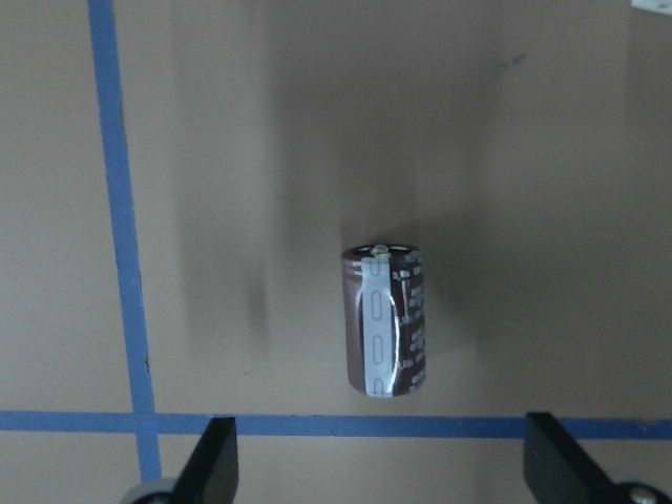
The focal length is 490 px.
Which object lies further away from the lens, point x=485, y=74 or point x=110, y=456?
Point x=110, y=456.
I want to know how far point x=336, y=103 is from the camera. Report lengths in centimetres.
18.4 centimeters.
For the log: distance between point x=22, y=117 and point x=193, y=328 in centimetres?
10.7 centimeters.
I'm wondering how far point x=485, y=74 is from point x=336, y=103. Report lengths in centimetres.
5.6 centimeters.
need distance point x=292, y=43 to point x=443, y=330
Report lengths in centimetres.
12.6 centimeters.
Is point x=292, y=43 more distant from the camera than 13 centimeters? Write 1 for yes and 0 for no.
1
